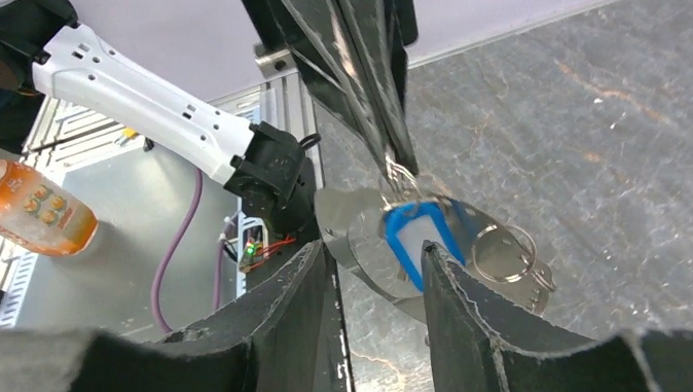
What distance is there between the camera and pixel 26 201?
1.966 ft

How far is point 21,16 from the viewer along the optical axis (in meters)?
0.40

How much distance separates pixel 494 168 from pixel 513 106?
110 mm

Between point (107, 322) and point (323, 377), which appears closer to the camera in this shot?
point (323, 377)

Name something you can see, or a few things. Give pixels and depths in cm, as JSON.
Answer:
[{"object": "blue key", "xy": [411, 241], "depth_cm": 15.4}]

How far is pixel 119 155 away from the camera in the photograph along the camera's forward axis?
0.80m

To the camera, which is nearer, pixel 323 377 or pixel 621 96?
pixel 323 377

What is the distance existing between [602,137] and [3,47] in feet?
2.03

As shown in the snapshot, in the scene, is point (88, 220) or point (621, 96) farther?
point (88, 220)

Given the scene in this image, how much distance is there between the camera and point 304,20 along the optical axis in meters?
0.16

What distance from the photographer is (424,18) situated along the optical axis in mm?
739

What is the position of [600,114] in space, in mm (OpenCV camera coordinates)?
(327, -104, 547)

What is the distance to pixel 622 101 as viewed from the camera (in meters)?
0.55

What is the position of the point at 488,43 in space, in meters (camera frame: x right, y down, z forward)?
(0.225, -0.239, 0.686)

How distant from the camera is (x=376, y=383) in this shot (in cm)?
44.8

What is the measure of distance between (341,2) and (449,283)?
10.8 centimetres

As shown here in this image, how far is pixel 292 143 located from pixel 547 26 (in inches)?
17.89

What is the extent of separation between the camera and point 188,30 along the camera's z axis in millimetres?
712
